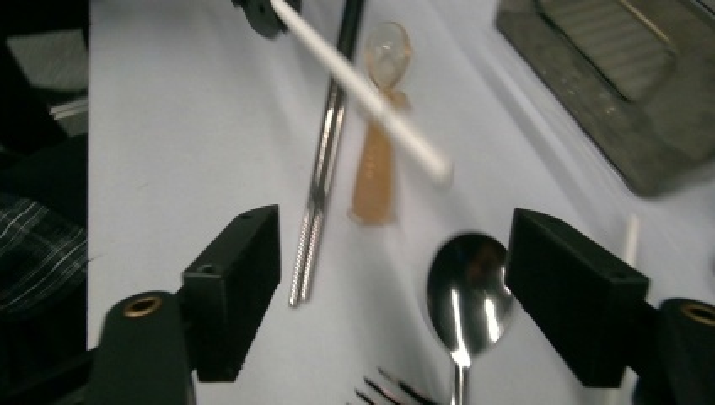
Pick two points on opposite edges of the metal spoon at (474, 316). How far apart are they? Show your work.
Actual size ≈ 3.2 cm
Endpoints: (431, 323), (510, 312)
Apparent size = sqrt((510 - 431)^2 + (323 - 312)^2) = 80 px
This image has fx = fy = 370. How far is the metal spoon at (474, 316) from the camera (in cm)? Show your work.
Distance from the camera = focal length * actual size / apparent size = 370 * 3.2 / 80 = 14.8 cm
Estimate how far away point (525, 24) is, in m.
0.209
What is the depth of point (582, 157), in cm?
18.6
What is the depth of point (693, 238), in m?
0.163
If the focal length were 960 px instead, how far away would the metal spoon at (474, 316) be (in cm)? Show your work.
Distance from the camera = focal length * actual size / apparent size = 960 * 3.2 / 80 = 38.4 cm
